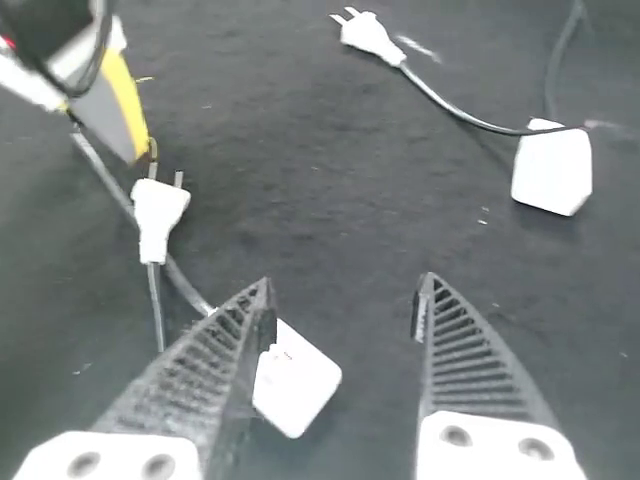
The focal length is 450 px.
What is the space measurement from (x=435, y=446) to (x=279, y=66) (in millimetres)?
251

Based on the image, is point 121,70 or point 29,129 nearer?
point 121,70

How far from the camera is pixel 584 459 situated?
0.585 feet

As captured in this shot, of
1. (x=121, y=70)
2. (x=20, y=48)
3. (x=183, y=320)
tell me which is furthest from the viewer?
(x=183, y=320)

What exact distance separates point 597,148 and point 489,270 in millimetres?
114

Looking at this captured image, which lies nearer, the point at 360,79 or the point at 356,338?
the point at 356,338

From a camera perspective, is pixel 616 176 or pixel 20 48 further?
pixel 616 176

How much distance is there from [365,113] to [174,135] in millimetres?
108

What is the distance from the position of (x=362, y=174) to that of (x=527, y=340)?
11.2 cm

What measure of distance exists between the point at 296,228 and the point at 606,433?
0.516ft

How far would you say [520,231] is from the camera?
0.754 ft

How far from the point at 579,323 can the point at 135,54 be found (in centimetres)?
28.1

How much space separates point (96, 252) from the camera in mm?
210

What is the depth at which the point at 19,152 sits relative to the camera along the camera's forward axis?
0.235 metres

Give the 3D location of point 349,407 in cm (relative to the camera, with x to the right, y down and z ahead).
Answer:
(1.4, 7.0, 18.3)

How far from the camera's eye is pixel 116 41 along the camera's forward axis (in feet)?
0.533

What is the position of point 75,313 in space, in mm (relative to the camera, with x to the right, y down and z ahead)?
(-103, 34, 196)

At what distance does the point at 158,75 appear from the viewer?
10.55 inches

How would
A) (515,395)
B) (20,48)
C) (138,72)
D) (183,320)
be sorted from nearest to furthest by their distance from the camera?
(515,395), (20,48), (183,320), (138,72)

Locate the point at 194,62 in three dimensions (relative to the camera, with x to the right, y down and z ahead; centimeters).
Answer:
(-7.2, -10.4, 27.6)

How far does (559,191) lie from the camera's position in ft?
0.738

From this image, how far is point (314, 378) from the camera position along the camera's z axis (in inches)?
6.73

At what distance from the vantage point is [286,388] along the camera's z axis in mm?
168
